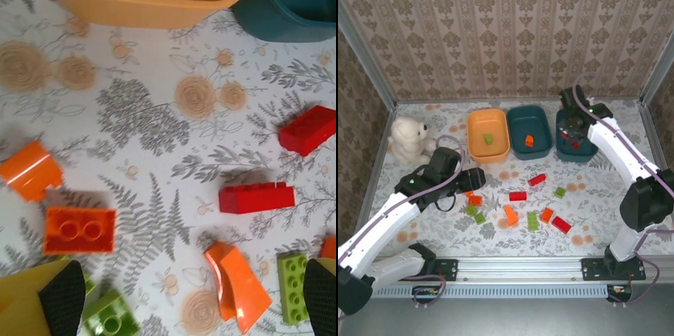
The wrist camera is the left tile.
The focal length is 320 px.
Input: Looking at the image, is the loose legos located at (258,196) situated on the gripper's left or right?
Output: right
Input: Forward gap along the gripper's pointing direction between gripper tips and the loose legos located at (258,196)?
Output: ~16.6 cm
